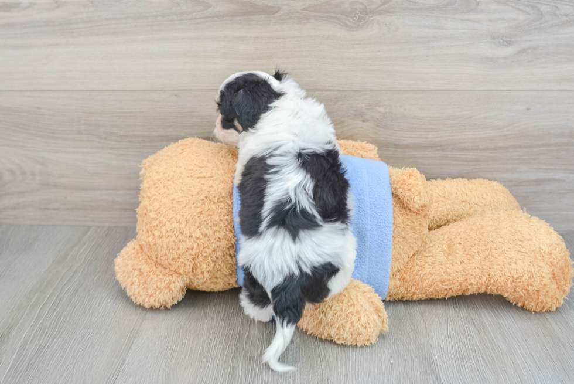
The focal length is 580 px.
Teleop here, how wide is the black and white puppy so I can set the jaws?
11 centimeters
